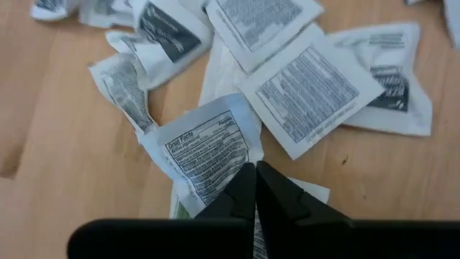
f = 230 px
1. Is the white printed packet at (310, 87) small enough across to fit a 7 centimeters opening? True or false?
True
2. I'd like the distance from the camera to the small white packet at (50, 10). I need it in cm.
Approx. 15.5 centimeters
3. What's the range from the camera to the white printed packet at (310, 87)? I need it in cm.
Approx. 11.4 centimeters
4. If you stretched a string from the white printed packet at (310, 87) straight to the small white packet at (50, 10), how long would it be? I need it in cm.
Approx. 17.6 centimeters
